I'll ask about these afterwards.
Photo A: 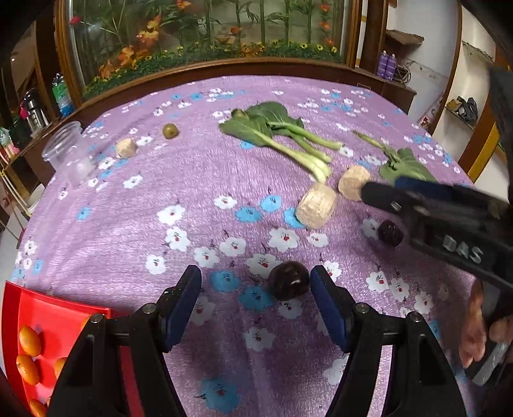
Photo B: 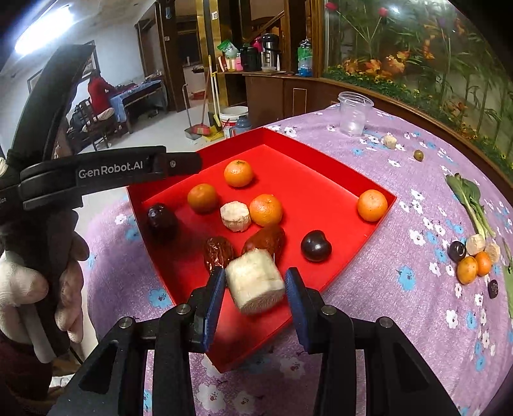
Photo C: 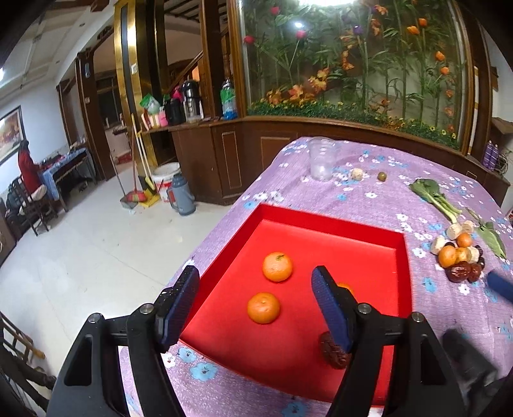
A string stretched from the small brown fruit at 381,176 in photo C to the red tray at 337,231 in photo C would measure 10.5 in.
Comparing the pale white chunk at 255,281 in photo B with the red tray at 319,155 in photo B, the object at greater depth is the red tray.
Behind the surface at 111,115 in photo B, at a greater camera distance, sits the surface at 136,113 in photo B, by 24.6 in.
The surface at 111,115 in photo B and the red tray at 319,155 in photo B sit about 139.8 in from each other.
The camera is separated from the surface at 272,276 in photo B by 4.6 in.
